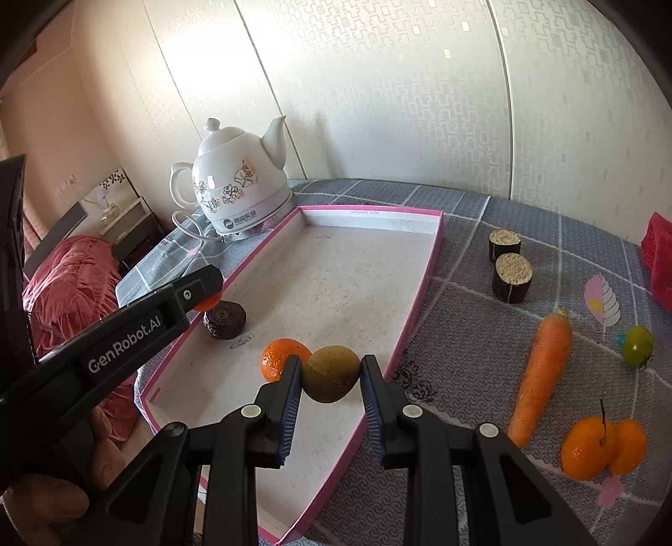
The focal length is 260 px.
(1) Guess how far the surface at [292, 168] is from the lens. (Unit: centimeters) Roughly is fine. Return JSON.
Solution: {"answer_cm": 50}
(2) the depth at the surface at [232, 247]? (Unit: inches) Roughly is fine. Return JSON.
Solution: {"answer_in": 15}
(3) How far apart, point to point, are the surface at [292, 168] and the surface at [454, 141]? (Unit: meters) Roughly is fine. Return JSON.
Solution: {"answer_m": 0.35}
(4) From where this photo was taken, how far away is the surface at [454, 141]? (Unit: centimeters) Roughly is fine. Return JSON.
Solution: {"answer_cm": 27}
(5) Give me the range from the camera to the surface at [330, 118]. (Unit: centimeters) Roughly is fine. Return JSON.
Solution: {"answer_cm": 35}
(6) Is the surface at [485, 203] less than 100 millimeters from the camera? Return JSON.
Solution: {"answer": false}
